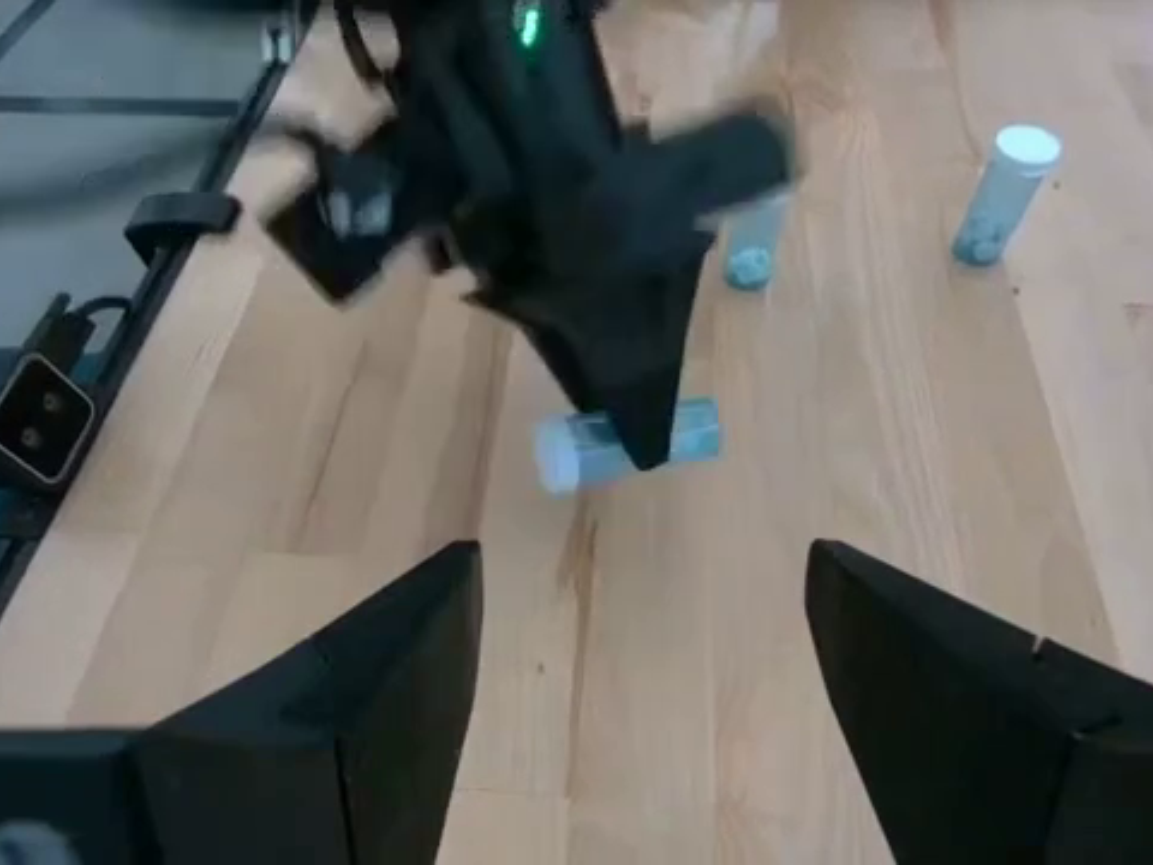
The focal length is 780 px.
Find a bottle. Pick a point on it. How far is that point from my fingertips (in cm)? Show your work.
Where the fingertips would meet: at (642, 570), depth ~ 10.9 cm
Bottle: at (1026, 157), depth ~ 32.8 cm
Ahead = object depth - fingertip depth = 32.8 - 10.9 = 21.9 cm
Right of the fingertips ~ 18.5 cm
Down from the fingertips ~ -13.8 cm
Straight-line distance = sqrt(ahead**2 + right**2 + down**2) = sqrt(21.9**2 + 18.5**2 + (-13.8)**2) = 31.8 cm
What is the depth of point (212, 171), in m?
0.454
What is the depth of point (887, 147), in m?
0.431
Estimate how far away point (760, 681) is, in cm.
27.4
